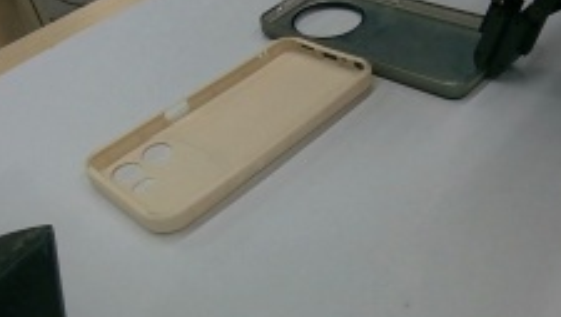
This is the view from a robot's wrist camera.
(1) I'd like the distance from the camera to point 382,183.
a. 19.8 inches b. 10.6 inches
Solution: b
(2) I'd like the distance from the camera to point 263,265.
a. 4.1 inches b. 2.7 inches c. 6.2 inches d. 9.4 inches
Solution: d
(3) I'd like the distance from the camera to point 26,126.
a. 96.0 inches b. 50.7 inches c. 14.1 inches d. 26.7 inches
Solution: c
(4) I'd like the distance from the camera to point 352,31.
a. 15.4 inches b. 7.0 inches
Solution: a
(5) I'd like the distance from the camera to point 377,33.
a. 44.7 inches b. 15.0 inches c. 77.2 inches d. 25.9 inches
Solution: b
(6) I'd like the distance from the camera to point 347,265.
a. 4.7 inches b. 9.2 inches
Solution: b
